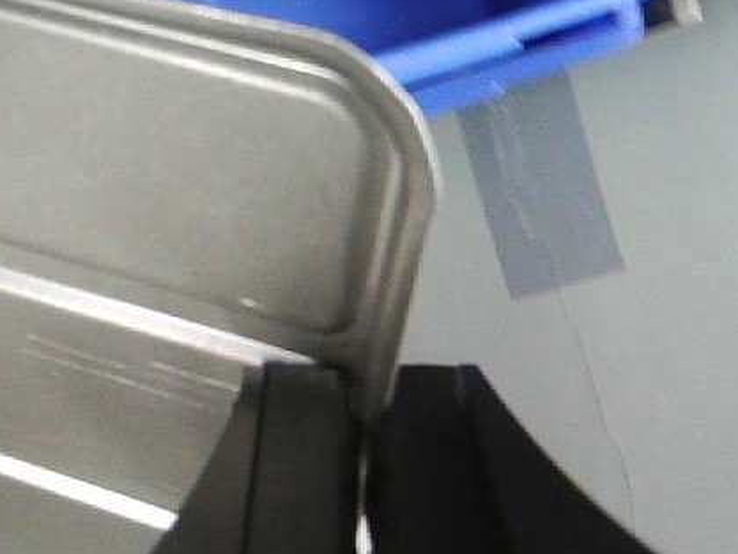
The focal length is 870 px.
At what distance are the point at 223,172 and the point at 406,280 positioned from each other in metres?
0.032

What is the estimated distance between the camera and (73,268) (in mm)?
140

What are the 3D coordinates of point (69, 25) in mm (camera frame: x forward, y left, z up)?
(129, 46, 38)

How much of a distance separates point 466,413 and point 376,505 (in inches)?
0.65

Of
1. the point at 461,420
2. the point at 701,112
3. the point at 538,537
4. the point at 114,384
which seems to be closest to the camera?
the point at 538,537

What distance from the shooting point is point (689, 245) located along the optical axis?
94.5cm

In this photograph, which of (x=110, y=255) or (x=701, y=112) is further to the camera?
(x=701, y=112)

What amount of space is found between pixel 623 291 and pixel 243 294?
2.868 feet

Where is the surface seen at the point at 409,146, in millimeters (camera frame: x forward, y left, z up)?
(120, -6, 18)

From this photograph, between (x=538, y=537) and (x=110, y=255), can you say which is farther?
(x=110, y=255)

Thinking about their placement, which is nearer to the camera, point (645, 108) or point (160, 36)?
point (160, 36)

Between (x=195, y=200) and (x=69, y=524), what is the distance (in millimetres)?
66

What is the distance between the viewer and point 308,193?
0.128m

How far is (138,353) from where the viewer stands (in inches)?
5.58

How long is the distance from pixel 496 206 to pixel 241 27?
0.859 m

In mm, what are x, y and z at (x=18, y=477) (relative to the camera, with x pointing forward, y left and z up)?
(158, 62, -35)

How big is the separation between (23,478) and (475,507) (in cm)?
9.7

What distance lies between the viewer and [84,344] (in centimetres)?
14.4

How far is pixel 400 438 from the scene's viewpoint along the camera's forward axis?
0.342 ft

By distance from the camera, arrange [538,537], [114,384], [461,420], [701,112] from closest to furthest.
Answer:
[538,537] → [461,420] → [114,384] → [701,112]

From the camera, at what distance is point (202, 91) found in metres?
0.128

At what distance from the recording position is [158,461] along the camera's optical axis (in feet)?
0.488

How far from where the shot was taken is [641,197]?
943 millimetres
